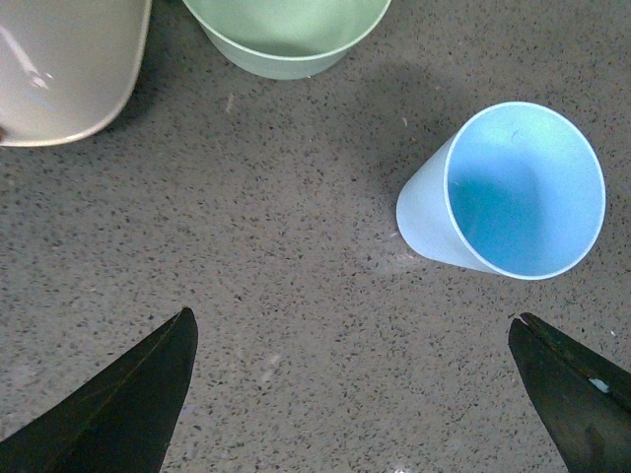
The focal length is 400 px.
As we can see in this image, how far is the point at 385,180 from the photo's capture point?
24.5 cm

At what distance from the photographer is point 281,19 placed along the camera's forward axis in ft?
0.789

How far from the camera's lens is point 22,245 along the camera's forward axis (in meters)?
0.206

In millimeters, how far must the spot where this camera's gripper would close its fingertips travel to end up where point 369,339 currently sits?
139

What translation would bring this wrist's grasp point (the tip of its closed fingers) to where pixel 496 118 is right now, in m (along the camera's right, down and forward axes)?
(0.073, -0.077, 0.076)

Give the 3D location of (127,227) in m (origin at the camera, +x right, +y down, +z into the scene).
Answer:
(-0.103, -0.008, 0.216)

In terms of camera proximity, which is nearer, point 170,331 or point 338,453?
point 170,331

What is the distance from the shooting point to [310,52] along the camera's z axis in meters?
0.241

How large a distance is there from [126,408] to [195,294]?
0.153 metres

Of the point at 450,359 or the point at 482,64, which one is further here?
the point at 482,64

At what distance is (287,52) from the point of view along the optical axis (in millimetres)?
241

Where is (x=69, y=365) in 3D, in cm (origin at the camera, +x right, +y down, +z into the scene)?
(-12.9, 6.4, 20.4)

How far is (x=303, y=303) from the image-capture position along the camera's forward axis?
9.01 inches

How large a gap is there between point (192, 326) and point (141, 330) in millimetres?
132

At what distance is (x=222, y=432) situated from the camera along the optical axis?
21.4 centimetres

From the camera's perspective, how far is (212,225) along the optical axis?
224 millimetres

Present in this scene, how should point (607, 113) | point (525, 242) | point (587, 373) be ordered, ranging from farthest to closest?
point (607, 113) → point (525, 242) → point (587, 373)

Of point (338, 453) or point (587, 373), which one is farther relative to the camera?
point (338, 453)

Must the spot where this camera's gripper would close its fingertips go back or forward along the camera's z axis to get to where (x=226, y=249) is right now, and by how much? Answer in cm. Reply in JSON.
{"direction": "forward", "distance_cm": 12.2}

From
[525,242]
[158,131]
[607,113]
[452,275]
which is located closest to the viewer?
[525,242]

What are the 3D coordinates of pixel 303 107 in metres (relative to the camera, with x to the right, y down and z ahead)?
(-0.007, -0.082, 0.240)

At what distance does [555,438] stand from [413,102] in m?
0.215

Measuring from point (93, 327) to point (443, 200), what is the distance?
0.616 feet

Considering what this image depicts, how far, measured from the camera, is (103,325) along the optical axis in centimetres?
20.9

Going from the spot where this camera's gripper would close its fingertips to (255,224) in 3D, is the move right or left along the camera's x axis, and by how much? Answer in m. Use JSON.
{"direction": "left", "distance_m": 0.043}

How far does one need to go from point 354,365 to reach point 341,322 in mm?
26

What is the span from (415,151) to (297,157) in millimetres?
76
